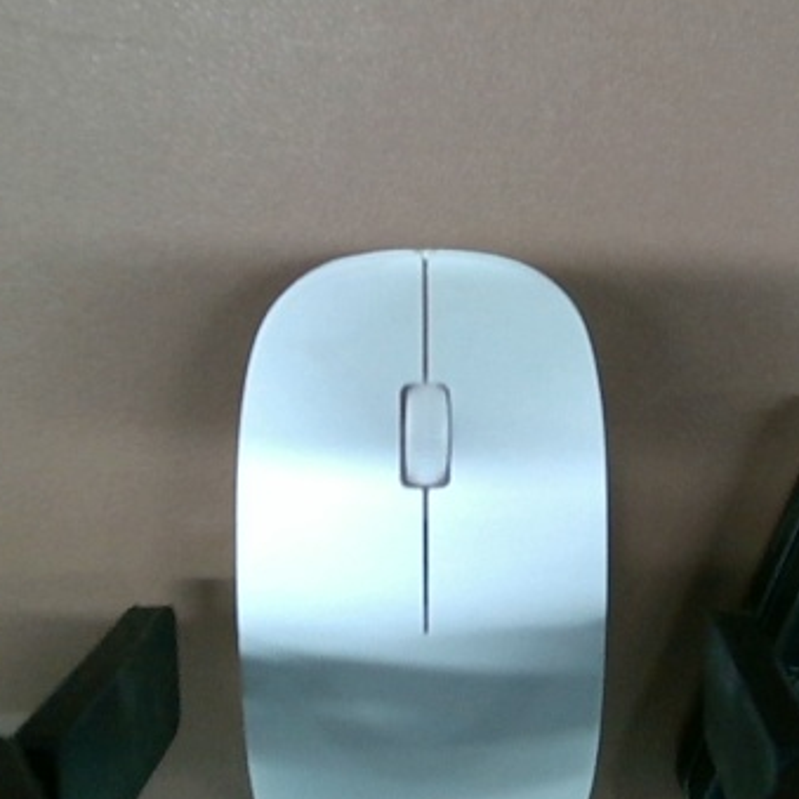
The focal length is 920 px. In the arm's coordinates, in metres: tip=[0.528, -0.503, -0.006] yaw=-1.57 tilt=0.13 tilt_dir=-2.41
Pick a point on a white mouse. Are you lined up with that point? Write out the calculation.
White mouse: at (425, 538)
Going straight down, the gripper lands at: (442, 633)
Gap right in the picture ≈ -0.003 m
Gap up in the picture ≈ 0.027 m
Picture right, in the arm's axes = (cos(yaw), sin(yaw)) = (cos(-1.57), sin(-1.57)) = (0.001, -1.000)
Picture up, in the arm's axes = (-sin(yaw), cos(yaw)) = (1.000, 0.001)
Move = gap right × picture right + gap up × picture up = -0.003 × (0.001, -1.000) + 0.027 × (1.000, 0.001) = (0.027, 0.003) m
New position = tip + move = (0.528, -0.503) + (0.027, 0.003) = (0.555, -0.500) m
Length of the move = √(0.027² + 0.003²) = 0.027 m
Lined up (within 0.02 m)? 0.027 ≥ 0.02, so no
